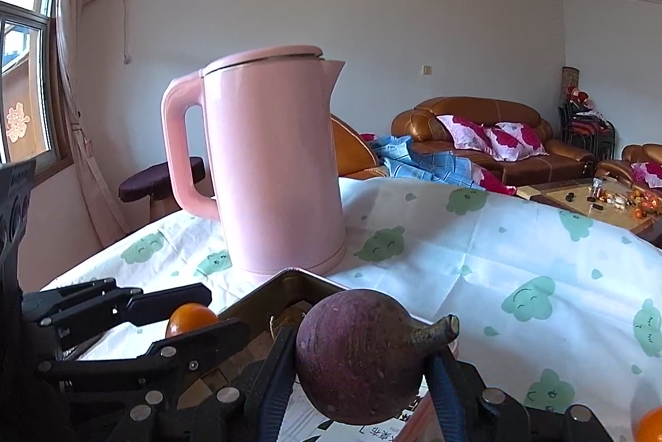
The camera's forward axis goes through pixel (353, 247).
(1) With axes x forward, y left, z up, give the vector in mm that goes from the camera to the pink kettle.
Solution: (227, 79, 129)
